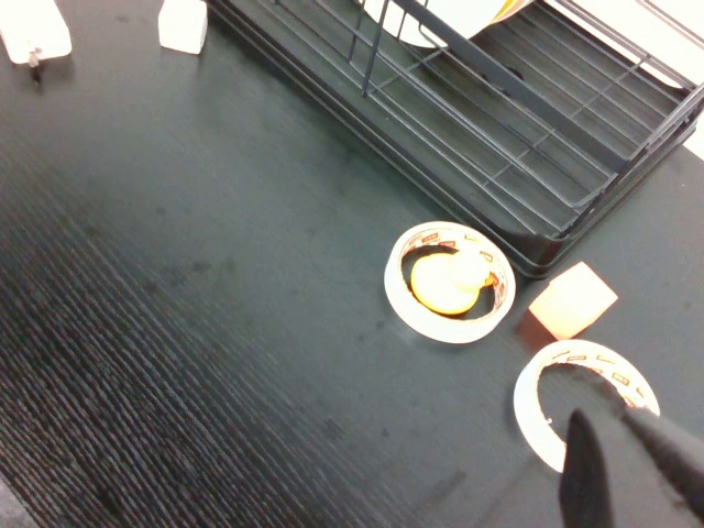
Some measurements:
As for the spot at pixel <299, 132> and the spot at pixel <694, 131>, the farther away is the spot at pixel <694, 131>.
The distance of the spot at pixel <694, 131> from the spot at pixel <15, 420> is about 640 mm.
Relative to the camera, the spot at pixel <678, 267> sits at a depth of 562 mm.
From the lens, the spot at pixel <177, 142> is about 520 mm away.
The depth of the spot at pixel <580, 249> is 552 mm.
Of the pair the spot at pixel <699, 427> and the spot at pixel <15, 420>, the one farther out is the spot at pixel <699, 427>.
Going straight from the spot at pixel <580, 249> to the spot at pixel <177, 142> covers 335 mm.
